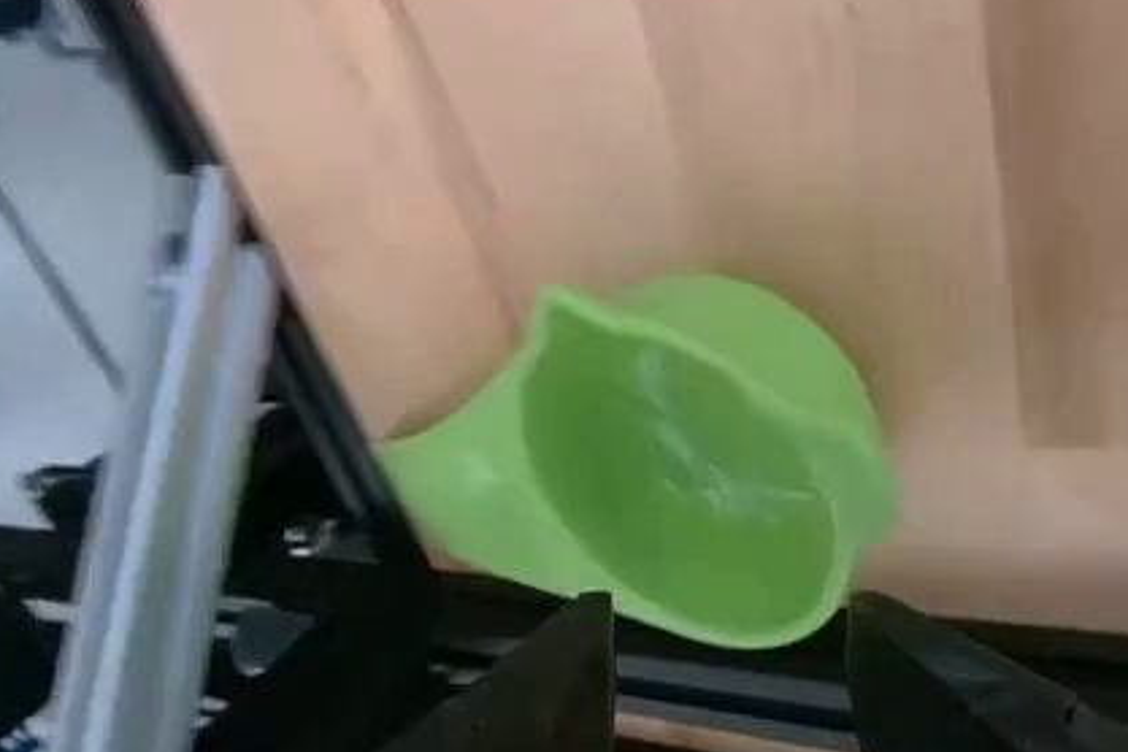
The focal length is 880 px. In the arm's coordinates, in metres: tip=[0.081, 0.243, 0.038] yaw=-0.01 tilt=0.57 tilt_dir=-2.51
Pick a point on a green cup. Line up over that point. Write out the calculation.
Green cup: pixel (693, 496)
Going straight down, the gripper lands at: (815, 500)
Error right in the picture ≈ -0.023 m
Error up in the picture ≈ -0.013 m
Picture right, in the arm's axes = (cos(yaw), sin(yaw)) = (cos(-0.01), sin(-0.01)) = (1.000, -0.010)
Picture up, in the arm's axes = (-sin(yaw), cos(yaw)) = (0.010, 1.000)
Move = error right * picture right + error up * picture up = -0.023 * (1.000, -0.010) + (-0.013) * (0.010, 1.000) = (-0.023, -0.013) m
Goal = tip + move = (0.081, 0.243) + (-0.023, -0.013) = (0.058, 0.230) m
Length of the move = sqrt((-0.023)^2 + (-0.013)^2) = 0.026 m
Lined up before moving (within 0.02 m)? 0.026 >= 0.02, so no
